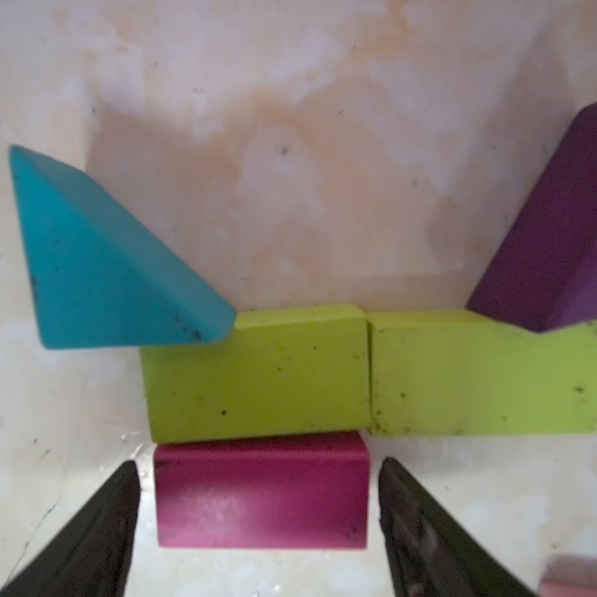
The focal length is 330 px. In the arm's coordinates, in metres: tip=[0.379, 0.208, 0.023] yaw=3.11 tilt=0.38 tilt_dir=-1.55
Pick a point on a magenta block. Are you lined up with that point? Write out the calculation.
Magenta block: pixel (260, 491)
Spot straight below the gripper: (257, 484)
Error right in the image ≈ 0.001 m
Error up in the image ≈ -0.001 m
Image right, in the arm's axes = (cos(yaw), sin(yaw)) = (cos(3.11), sin(3.11)) = (-1.000, 0.032)
Image up, in the arm's axes = (-sin(yaw), cos(yaw)) = (-0.032, -1.000)
Move = error right · image right + error up · image up = 0.001 · (-1.000, 0.032) + (-0.001) · (-0.032, -1.000) = (-0.001, 0.001) m
Target = tip + move = (0.379, 0.208) + (-0.001, 0.001) = (0.378, 0.209) m
Length of the move = √((-0.001)² + 0.001²) = 0.001 m
Lined up (within 0.02 m)? 0.001 < 0.02, so yes
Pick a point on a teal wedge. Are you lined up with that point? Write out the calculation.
Teal wedge: pixel (95, 269)
Spot straight below the gripper: (257, 484)
Error right in the image ≈ -0.034 m
Error up in the image ≈ 0.057 m
Image right, in the arm's axes = (cos(yaw), sin(yaw)) = (cos(3.11), sin(3.11)) = (-1.000, 0.032)
Image up, in the arm's axes = (-sin(yaw), cos(yaw)) = (-0.032, -1.000)
Move = error right · image right + error up · image up = -0.034 · (-1.000, 0.032) + 0.057 · (-0.032, -1.000) = (0.032, -0.058) m
Target = tip + move = (0.379, 0.208) + (0.032, -0.058) = (0.411, 0.150) m
Length of the move = √(0.032² + (-0.058)²) = 0.066 m
Lined up (within 0.02 m)? 0.066 ≥ 0.02, so no
